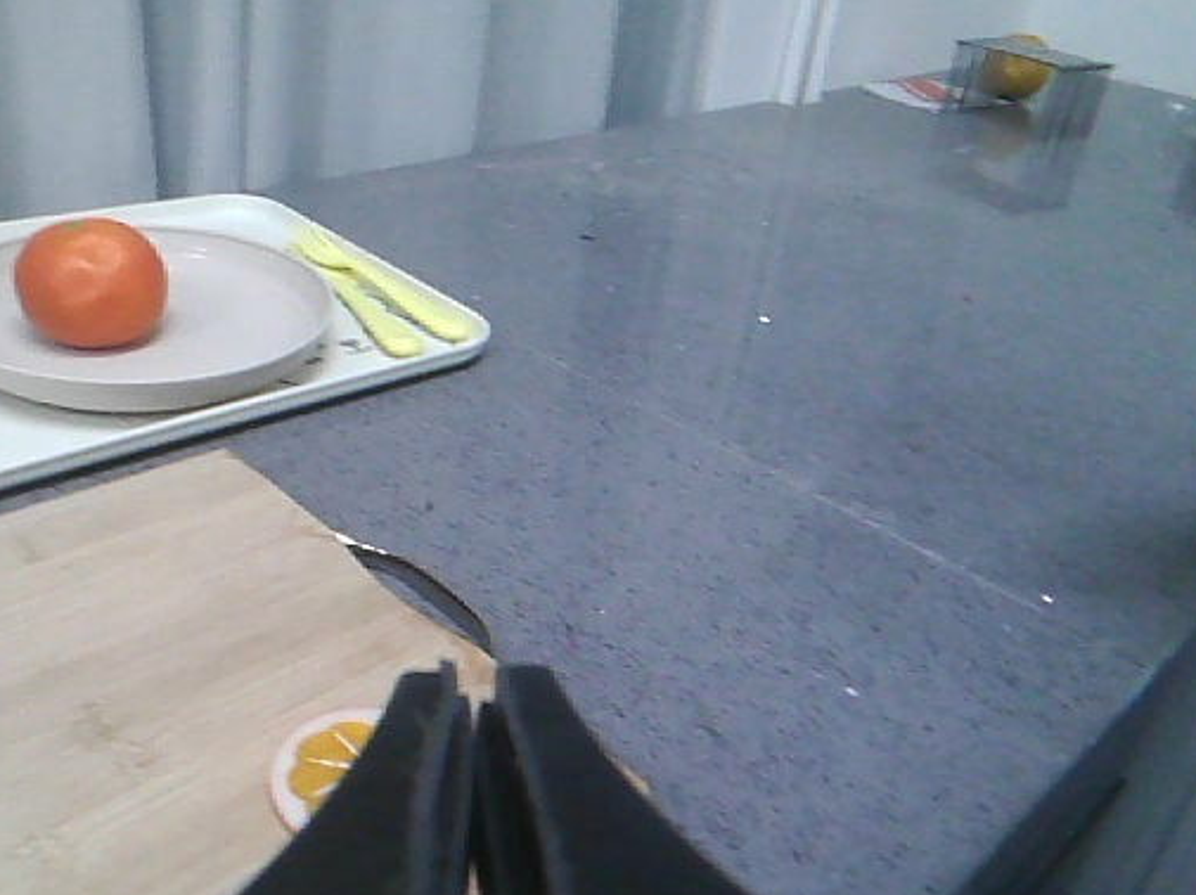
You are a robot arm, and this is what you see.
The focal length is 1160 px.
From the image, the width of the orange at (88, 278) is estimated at 7 cm.
